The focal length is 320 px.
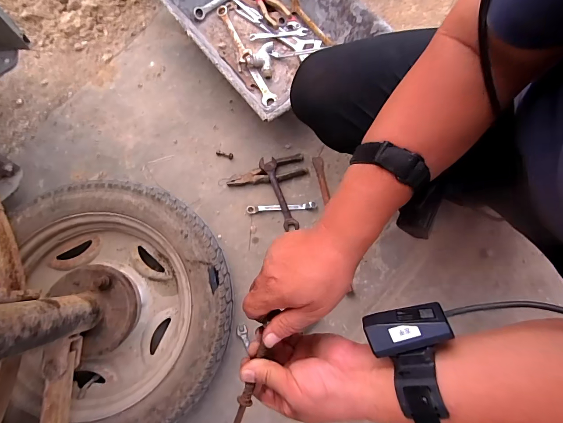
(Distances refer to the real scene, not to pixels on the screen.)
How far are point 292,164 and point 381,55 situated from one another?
0.985 feet

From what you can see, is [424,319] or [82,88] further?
[82,88]

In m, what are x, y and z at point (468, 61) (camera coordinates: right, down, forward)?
(0.147, -0.118, 0.253)

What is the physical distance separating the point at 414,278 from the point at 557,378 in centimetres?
40.2

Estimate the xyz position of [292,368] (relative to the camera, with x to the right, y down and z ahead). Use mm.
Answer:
(11, 152, 315)

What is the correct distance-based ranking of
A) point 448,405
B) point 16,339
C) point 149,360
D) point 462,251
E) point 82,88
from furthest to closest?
point 82,88
point 462,251
point 149,360
point 16,339
point 448,405

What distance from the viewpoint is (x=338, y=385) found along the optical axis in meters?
0.299

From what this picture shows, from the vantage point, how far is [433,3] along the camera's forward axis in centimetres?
75.9

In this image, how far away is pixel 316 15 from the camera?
715 mm

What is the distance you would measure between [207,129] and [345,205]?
49.1cm

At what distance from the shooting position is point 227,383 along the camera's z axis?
56.9cm

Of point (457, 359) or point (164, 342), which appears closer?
point (457, 359)

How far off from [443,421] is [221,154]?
0.575 m

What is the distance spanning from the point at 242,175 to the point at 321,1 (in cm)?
41.5

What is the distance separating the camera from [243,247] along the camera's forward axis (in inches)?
25.15

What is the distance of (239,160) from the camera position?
2.231 ft

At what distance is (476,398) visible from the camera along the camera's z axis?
0.253m

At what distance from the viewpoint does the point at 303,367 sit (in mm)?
311

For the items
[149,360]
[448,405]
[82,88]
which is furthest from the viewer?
[82,88]

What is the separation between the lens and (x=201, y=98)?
0.719 meters

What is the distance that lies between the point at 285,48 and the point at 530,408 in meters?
0.746

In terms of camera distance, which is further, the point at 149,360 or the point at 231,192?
the point at 231,192

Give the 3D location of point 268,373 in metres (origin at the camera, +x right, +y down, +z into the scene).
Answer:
(-0.013, 0.160, 0.321)
